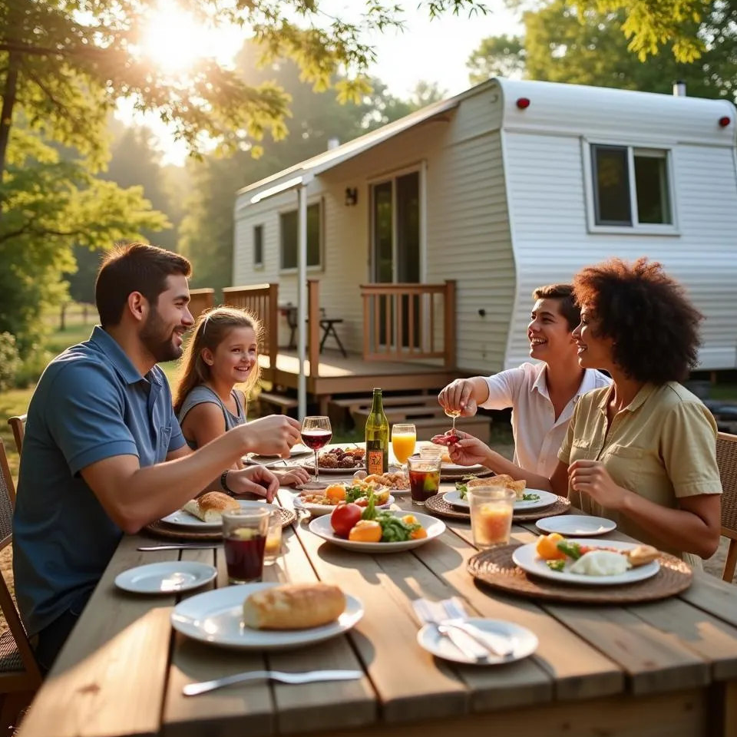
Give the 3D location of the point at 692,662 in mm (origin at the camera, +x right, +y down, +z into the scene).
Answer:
(534, 485, 1383)

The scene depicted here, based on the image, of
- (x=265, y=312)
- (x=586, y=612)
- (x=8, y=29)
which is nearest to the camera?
(x=586, y=612)

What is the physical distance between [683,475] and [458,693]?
1.24 metres

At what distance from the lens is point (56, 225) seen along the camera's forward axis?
12850mm

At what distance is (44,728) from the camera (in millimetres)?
1194

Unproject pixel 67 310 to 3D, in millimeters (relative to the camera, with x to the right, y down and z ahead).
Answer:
(-18633, -3595, 52136)

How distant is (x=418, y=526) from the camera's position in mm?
2109

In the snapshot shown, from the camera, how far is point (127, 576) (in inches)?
71.2

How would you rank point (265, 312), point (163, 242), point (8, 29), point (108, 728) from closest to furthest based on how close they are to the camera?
point (108, 728), point (8, 29), point (265, 312), point (163, 242)

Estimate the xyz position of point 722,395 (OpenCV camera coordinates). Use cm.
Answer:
(553, 43, 1310)

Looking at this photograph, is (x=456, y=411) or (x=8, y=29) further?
(x=8, y=29)

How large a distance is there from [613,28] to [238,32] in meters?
12.3

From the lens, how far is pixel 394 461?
3.37m

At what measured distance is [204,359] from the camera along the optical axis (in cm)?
352

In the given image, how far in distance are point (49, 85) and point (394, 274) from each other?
5.08 m

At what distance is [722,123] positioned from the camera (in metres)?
9.85

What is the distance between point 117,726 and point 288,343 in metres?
13.7

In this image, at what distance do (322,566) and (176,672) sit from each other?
0.63 metres

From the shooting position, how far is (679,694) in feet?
4.69

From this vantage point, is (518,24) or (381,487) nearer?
(381,487)

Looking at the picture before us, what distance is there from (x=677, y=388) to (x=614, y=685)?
1.29 m

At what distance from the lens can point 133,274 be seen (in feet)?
8.13
